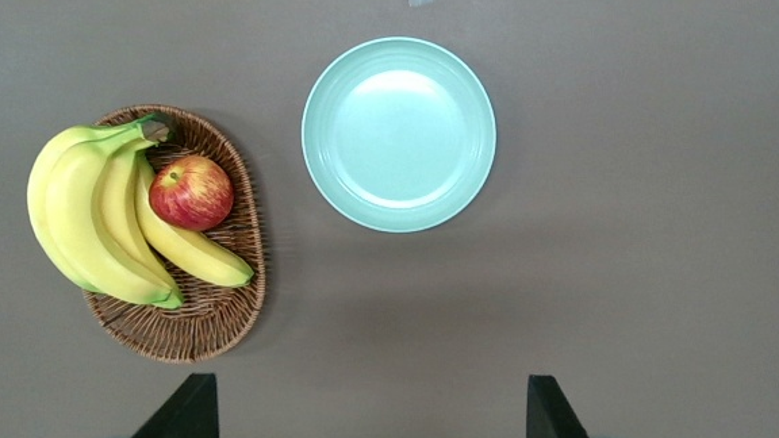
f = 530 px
The horizontal and vertical correction to target the round mint-green plate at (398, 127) is 0.0 centimeters right and 9.1 centimeters up.
The scene depth at the round mint-green plate is 55.2 centimeters.
